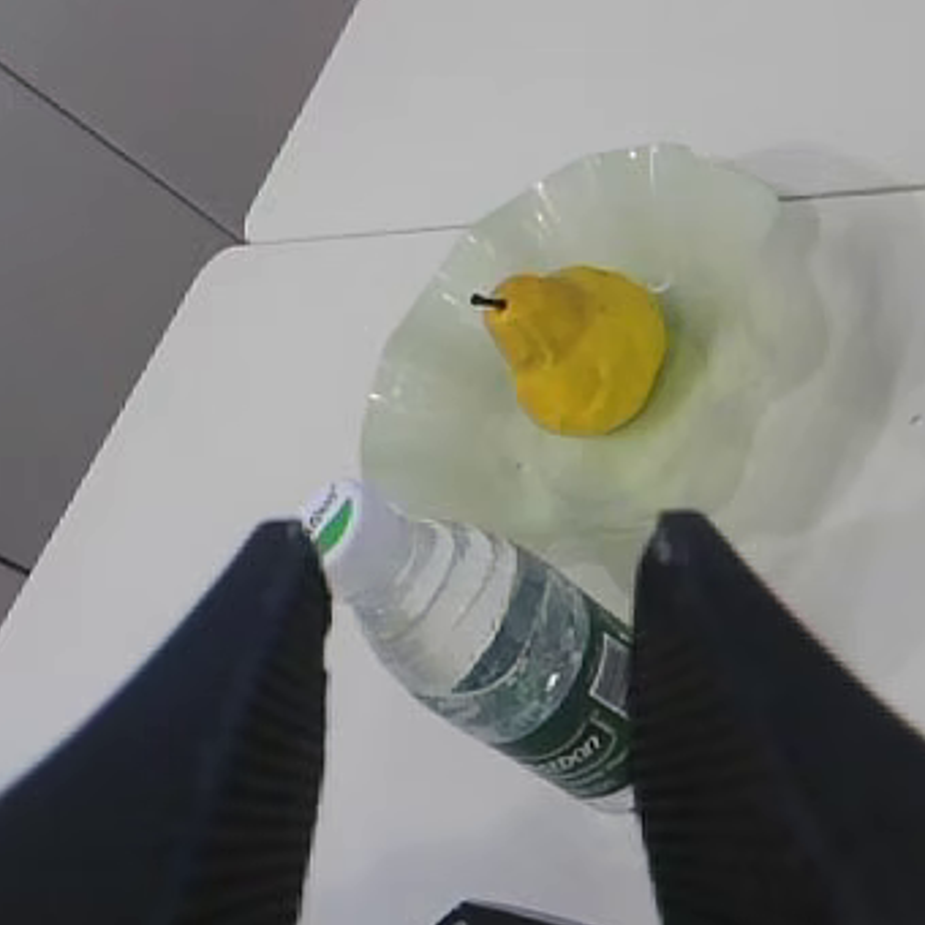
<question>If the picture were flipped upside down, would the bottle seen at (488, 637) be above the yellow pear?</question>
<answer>Yes.</answer>
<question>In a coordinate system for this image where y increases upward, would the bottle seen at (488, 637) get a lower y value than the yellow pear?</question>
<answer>Yes.</answer>
